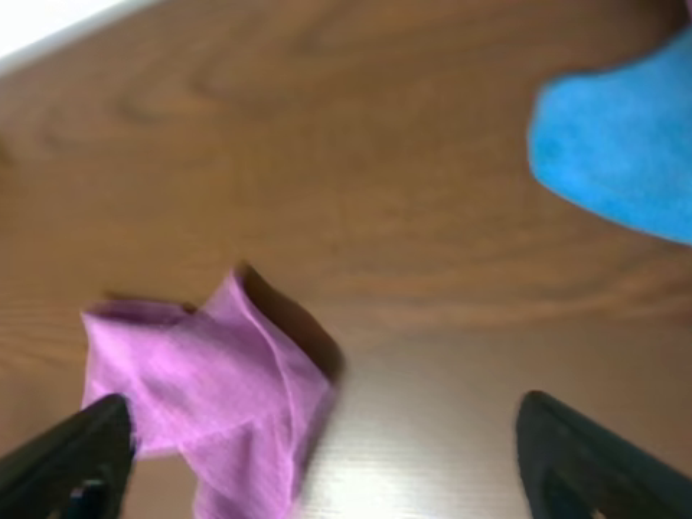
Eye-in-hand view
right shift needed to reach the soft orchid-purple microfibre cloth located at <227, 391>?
no
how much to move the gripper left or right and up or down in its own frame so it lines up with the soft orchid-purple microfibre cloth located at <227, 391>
left: 79mm, then down: 199mm
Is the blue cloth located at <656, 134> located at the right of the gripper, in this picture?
yes
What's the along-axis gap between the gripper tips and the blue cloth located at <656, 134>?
about 203mm
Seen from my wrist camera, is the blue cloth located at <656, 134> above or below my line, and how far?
up: 24mm
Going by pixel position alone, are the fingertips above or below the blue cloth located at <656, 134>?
below
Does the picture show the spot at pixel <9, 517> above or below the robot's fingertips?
below
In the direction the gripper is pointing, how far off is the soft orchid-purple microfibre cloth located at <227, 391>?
about 243mm
